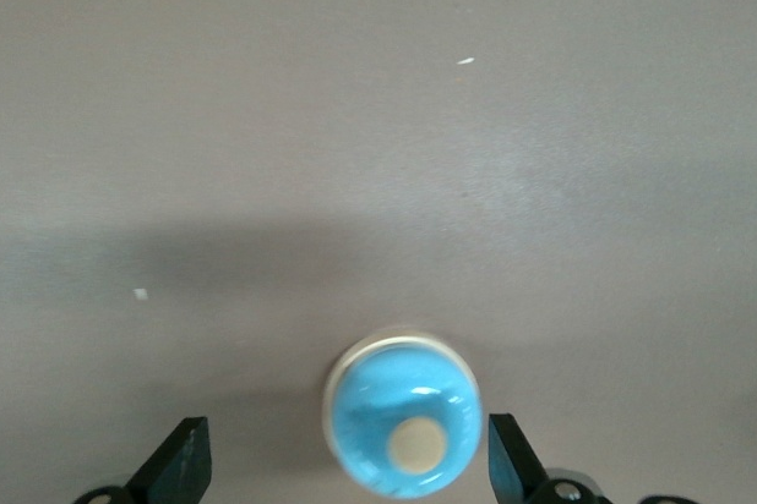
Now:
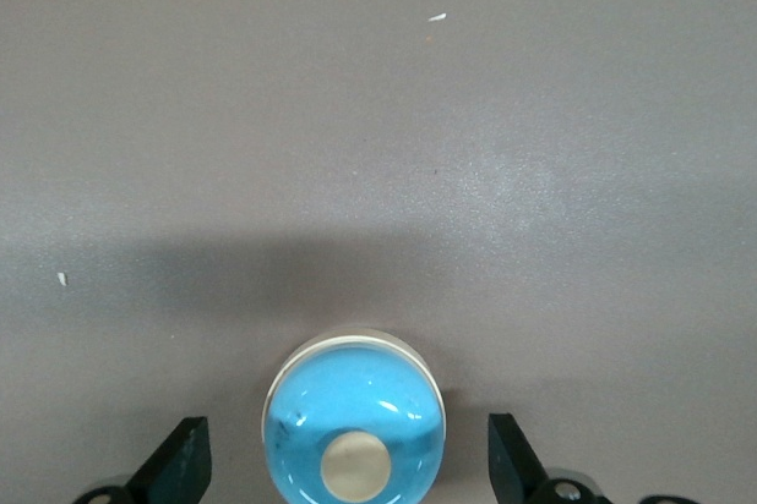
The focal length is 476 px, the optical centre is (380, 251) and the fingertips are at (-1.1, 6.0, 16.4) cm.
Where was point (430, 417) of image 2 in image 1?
[469, 402]
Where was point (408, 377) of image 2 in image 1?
[443, 367]
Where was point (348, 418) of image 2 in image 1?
[407, 407]
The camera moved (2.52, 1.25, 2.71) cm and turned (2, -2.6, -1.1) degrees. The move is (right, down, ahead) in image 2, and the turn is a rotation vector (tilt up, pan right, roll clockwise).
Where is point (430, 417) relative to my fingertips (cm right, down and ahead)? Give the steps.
In image 1: (469, 402)
Lens distortion: small
Corrected for the turn = (469, 402) rotated by (-2, 2.6, 1.1) degrees = (490, 424)
Shift in x = 490 - 430 = 60 px
Pixels from centre = 490 - 380 = 110 px
Depth = (focal length * move right - pixels from centre * move ahead) / shift = (476 * 2.52 - 110 * 2.71) / 60 = (1199.52 - 298.1) / 60 = 901.42 / 60 = 15.0 cm
Right of the camera = (x - centre x) * depth / focal length = (430 - 380) * 15.0 / 476 = 1.6 cm
Down from the camera = (y - centre y) * depth / focal length = (417 - 251) * 15.0 / 476 = 5.2 cm
From the fingertips = (right, down, depth) - fingertips = (1.6, 5.2, 15.0) - (-1.1, 6.0, 16.4) = (2.7, -0.8, -1.4) cm
Is that point where the fingertips would close? maybe
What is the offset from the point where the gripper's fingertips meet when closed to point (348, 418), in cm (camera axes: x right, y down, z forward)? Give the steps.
In image 1: (407, 407)
Lens distortion: small
Corrected for the turn = (407, 407) rotated by (-2, 2.6, 1.1) degrees = (426, 427)
Shift in x = 426 - 348 = 78 px
Pixels from centre = 426 - 380 = 46 px
Depth = (focal length * move right - pixels from centre * move ahead) / shift = (476 * 2.52 - 46 * 2.71) / 78 = (1199.52 - 124.66) / 78 = 1074.86 / 78 = 13.8 cm
Right of the camera = (x - centre x) * depth / focal length = (348 - 380) * 13.8 / 476 = -0.9 cm
Down from the camera = (y - centre y) * depth / focal length = (418 - 251) * 13.8 / 476 = 4.8 cm
From the fingertips = (right, down, depth) - fingertips = (-0.9, 4.8, 13.8) - (-1.1, 6.0, 16.4) = (0.2, -1.2, -2.6) cm
Is that point where the fingertips would close? maybe
